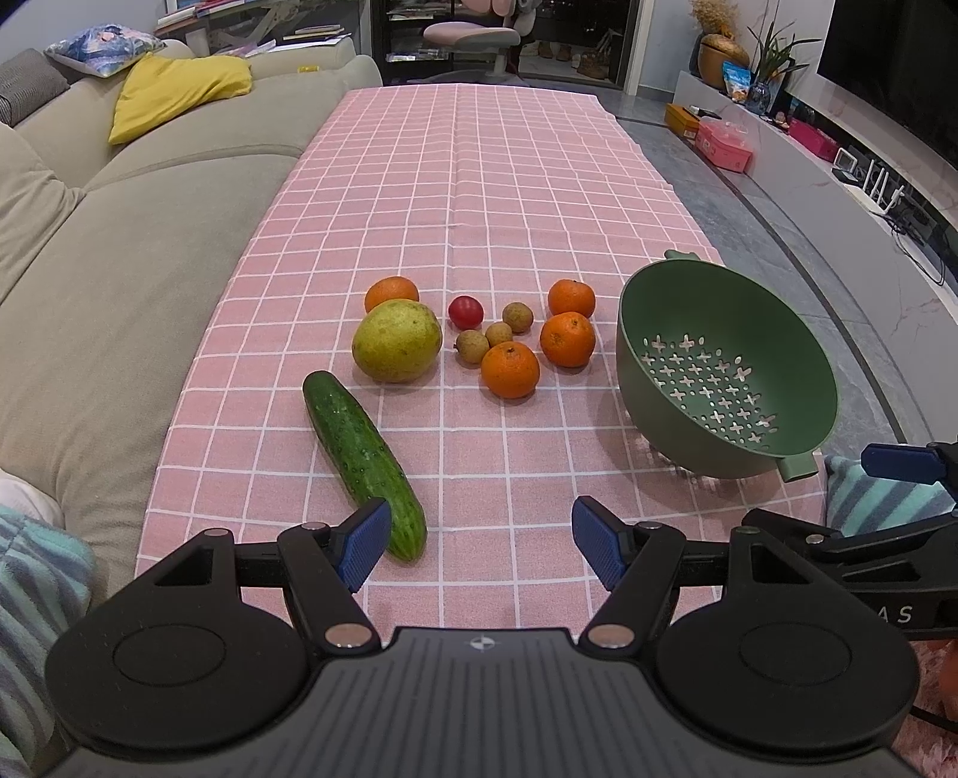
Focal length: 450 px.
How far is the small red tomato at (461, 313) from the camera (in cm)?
37.7
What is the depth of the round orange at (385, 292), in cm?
37.2
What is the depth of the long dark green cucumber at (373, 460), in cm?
28.7
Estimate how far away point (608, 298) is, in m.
0.42
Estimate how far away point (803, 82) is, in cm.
126.0
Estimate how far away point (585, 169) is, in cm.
59.4
